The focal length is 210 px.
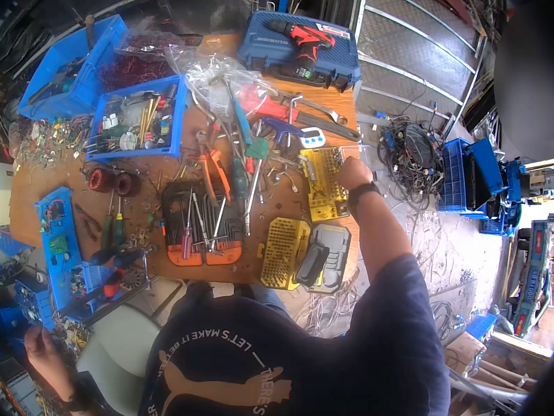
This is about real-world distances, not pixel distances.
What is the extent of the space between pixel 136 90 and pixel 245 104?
32.5cm

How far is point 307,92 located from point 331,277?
0.528 m

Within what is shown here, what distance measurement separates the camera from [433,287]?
4.271 ft

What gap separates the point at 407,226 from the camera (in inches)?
51.91

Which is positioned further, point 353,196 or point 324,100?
point 324,100

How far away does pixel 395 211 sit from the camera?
4.258ft

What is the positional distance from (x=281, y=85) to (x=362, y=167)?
1.094 feet

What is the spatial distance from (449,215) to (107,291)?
2.002m

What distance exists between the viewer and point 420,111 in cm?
117.2

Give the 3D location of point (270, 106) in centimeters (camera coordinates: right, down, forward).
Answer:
(-1.3, -27.2, 52.4)

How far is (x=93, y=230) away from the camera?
1.559 feet

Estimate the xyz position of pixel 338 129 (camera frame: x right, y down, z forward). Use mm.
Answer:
(176, -219, 555)

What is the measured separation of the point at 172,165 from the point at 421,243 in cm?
164.6

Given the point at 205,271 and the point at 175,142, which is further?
the point at 205,271

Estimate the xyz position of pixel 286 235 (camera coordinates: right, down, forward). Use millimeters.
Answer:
(23, 67, 523)

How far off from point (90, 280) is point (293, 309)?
1.189 m

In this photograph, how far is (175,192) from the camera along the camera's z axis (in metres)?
0.497

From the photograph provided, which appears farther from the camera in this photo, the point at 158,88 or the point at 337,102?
the point at 337,102

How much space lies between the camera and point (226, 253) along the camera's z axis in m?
0.501

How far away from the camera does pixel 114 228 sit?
1.557ft

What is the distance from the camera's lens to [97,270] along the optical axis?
83.7cm
